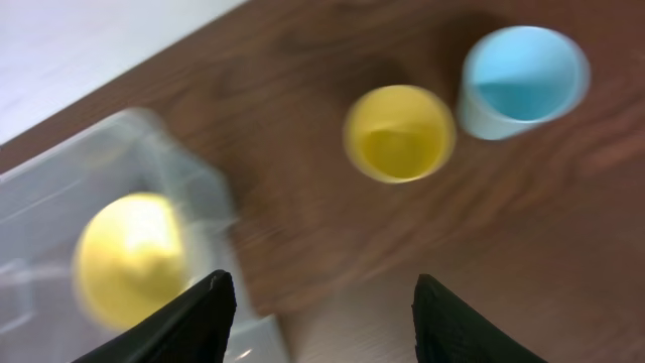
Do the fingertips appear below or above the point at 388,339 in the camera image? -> In the camera image, the fingertips are above the point at 388,339.
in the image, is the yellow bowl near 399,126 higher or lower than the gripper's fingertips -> In the image, the yellow bowl near 399,126 appears higher than the gripper's fingertips.
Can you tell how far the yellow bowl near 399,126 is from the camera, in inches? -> Approximately 12.8 in.
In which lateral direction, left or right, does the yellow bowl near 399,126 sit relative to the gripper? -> Right, that's it.
